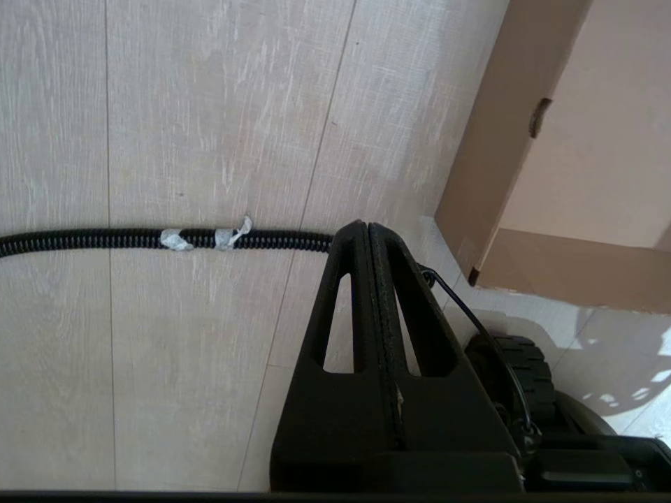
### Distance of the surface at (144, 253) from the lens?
51.1cm

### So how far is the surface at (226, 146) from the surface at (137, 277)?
19.9cm

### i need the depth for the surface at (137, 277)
52.8cm

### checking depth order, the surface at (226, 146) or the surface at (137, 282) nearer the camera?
the surface at (226, 146)

